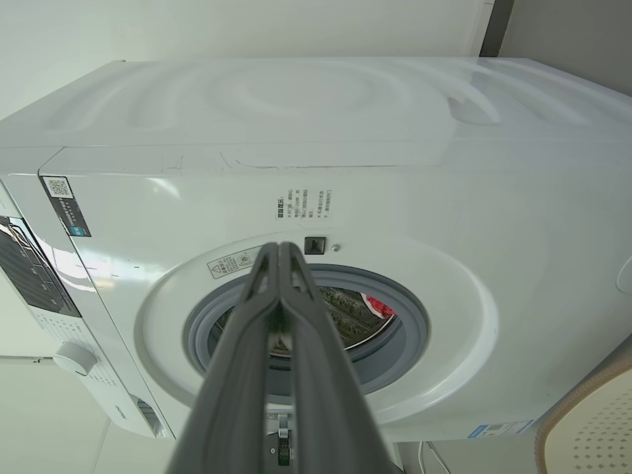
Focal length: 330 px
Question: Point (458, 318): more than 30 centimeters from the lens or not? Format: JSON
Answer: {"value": true}

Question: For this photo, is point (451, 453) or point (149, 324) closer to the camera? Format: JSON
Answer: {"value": "point (149, 324)"}

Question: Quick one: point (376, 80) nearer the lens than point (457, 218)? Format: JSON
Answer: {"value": false}

